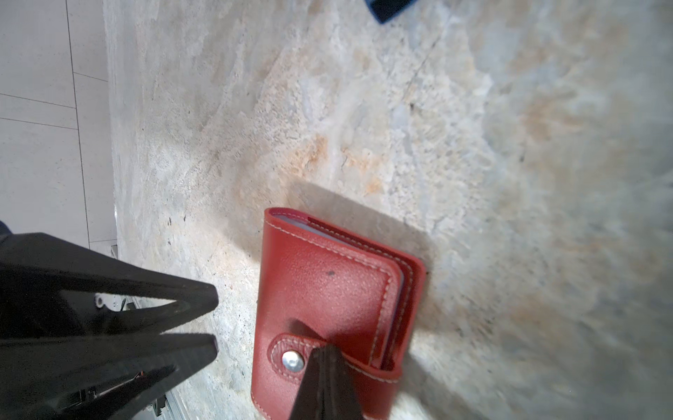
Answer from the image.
sideways offset the metal snap seen at (293, 361) vs gripper
Answer in cm. Left: 1.2 centimetres
The metal snap seen at (293, 361) is how far from the camera (cm)? Approx. 9.6 centimetres
